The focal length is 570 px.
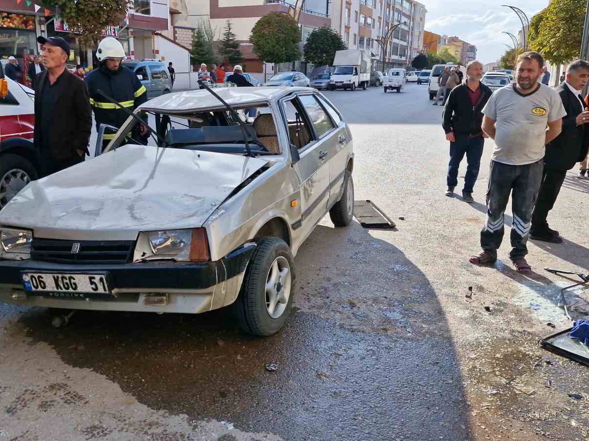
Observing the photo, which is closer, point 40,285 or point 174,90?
point 40,285

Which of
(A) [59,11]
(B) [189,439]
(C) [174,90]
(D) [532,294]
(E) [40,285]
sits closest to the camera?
(B) [189,439]

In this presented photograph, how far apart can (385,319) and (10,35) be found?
23082mm

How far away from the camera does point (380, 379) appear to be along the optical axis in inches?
123

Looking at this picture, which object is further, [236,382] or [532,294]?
[532,294]

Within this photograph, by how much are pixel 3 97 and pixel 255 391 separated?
398 centimetres

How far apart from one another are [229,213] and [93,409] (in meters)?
1.21

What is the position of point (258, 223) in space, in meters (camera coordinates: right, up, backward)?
(-0.22, -0.02, -3.39)

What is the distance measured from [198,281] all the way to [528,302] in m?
2.70

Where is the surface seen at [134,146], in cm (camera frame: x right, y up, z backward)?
(-123, 57, -431)

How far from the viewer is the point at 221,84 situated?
80.4 ft

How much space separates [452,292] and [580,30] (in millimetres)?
15790

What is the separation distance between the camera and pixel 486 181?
9062mm

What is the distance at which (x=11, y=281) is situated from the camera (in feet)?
10.1

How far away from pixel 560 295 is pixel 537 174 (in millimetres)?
1122

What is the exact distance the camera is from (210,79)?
2735 cm

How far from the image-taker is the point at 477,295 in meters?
4.45

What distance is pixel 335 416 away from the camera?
9.10ft

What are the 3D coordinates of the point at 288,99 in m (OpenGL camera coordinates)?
(-0.05, 1.01, -4.69)

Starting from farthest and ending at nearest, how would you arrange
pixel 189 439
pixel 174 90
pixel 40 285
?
pixel 174 90, pixel 40 285, pixel 189 439

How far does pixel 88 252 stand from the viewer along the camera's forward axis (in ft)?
9.80

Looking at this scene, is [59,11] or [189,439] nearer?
[189,439]

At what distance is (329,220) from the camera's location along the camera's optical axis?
6539mm
